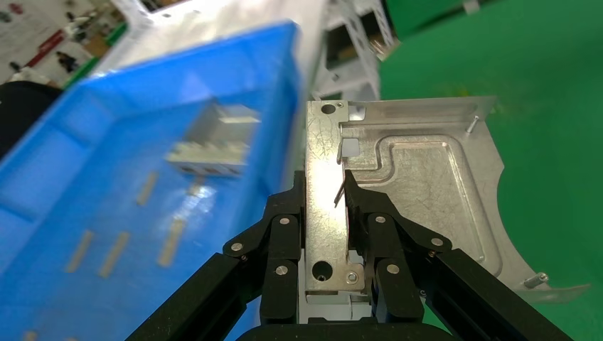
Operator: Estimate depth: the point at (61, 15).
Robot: approximately 271.8 centimetres
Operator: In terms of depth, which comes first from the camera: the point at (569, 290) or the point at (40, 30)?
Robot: the point at (569, 290)
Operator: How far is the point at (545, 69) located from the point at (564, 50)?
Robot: approximately 4.6 centimetres
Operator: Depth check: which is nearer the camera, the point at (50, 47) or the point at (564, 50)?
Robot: the point at (564, 50)
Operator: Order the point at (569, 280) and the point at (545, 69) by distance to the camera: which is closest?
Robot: the point at (569, 280)
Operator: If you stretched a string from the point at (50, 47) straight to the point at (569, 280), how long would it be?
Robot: approximately 367.2 centimetres
